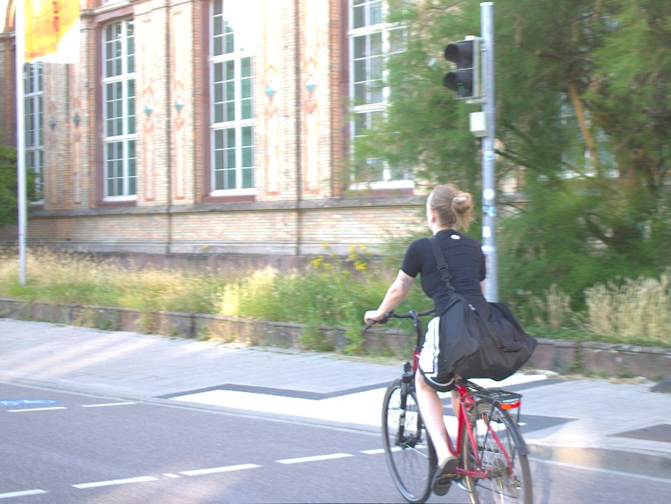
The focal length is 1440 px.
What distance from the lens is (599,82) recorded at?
16.5m

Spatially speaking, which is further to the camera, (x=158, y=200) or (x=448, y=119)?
(x=158, y=200)

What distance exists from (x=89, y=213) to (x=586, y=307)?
72.1ft

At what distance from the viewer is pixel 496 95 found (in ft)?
44.3

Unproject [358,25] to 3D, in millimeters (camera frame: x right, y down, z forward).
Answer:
(414, -4100, 26217)

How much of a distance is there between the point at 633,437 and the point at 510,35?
5753 millimetres

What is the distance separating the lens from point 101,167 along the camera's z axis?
113 ft

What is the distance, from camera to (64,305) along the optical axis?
72.7 ft

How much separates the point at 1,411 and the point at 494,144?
16.8ft

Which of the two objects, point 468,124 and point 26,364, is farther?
point 26,364

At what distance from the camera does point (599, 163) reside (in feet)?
51.8

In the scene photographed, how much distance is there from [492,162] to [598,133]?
1.21 m

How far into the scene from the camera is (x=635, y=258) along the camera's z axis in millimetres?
14226

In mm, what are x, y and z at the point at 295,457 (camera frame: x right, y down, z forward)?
(-272, 1398, 9890)

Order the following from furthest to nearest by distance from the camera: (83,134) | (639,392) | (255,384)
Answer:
(83,134), (255,384), (639,392)

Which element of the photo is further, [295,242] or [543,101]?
[295,242]

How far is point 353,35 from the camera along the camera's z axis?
85.9 ft

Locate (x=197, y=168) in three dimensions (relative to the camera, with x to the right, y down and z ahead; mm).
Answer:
(-2926, -1760, 30522)

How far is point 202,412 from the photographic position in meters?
12.6

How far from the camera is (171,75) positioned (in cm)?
3121

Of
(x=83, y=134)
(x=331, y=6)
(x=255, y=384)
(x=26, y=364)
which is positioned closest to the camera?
(x=255, y=384)

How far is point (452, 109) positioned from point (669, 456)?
7.14m

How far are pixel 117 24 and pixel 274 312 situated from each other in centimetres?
1824
